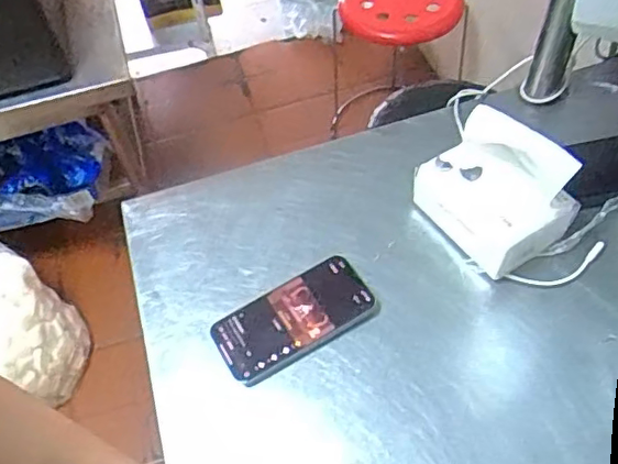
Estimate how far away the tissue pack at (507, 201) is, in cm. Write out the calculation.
Edges: (460, 130), (566, 232)
Real span across the view ≈ 13.6 cm
Span in pixels = √((566 − 460)² + (232 − 130)²) = 147 px
Focal length ≈ 650 px
Depth = focal length × real span / span in pixels = 650 × 13.6 / 147 = 60.1 cm
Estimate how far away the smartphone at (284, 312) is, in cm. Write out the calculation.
Edges: (224, 361), (363, 280)
Real span across the view ≈ 14.5 cm
Span in pixels = √((363 − 224)² + (361 − 280)²) = 161 px
Depth = focal length × real span / span in pixels = 650 × 14.5 / 161 = 58.5 cm
